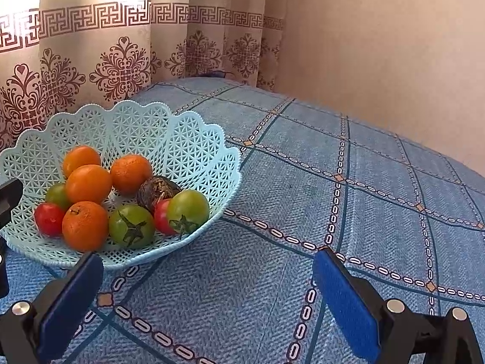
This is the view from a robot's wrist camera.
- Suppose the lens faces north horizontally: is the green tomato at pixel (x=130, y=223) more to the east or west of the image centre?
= west
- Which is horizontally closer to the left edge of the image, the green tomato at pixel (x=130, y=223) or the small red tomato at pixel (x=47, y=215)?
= the small red tomato
